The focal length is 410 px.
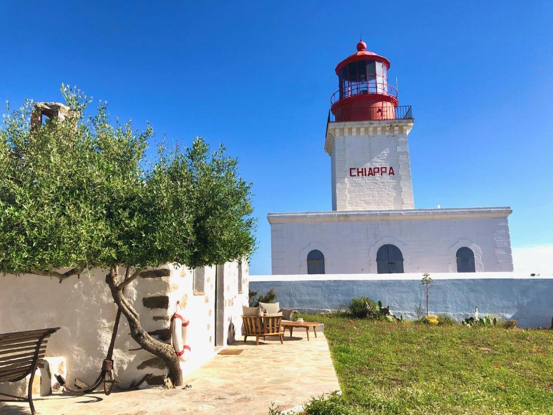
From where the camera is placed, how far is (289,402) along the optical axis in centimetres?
518

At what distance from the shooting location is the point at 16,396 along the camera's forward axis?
19.1ft

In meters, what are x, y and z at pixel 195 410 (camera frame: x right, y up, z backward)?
(-0.99, -2.49, -4.98)

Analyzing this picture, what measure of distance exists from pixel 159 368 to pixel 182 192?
2.69 meters

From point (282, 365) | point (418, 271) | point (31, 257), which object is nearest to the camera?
point (31, 257)

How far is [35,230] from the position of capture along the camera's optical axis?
447 cm

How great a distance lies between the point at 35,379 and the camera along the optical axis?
5842 mm

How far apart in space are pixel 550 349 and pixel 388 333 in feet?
12.2

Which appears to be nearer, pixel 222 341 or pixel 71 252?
pixel 71 252

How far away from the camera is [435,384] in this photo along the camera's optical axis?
6.24 meters

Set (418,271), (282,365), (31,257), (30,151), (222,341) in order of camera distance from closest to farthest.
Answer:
(31,257) → (30,151) → (282,365) → (222,341) → (418,271)

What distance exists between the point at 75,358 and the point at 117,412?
1.75 metres

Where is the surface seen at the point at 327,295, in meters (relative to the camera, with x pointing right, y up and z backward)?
(1.88, -3.27, -14.97)

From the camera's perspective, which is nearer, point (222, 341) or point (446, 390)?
point (446, 390)

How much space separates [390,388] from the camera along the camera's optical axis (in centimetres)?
601

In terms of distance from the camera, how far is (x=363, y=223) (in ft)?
65.6

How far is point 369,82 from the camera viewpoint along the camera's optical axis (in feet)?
75.9

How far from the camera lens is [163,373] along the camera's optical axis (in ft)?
19.9

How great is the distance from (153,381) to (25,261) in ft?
8.81

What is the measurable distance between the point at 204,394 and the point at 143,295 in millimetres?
1782

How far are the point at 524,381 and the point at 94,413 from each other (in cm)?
650

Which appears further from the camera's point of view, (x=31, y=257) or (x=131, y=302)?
(x=131, y=302)

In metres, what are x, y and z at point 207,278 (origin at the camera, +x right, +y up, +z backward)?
(-1.49, -1.54, -8.79)
